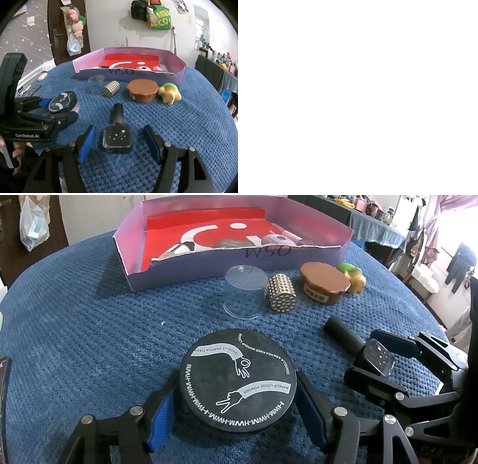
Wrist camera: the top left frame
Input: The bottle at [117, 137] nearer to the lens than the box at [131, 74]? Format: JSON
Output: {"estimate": true}
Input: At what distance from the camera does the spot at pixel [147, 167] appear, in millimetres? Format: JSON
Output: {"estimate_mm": 81}
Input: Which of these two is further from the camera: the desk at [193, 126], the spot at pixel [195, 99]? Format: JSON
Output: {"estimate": "spot at pixel [195, 99]"}
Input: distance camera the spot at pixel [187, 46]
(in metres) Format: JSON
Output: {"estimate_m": 0.874}
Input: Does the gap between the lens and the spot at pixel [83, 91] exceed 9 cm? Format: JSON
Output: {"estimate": true}
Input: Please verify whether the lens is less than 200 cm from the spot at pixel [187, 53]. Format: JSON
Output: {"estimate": true}
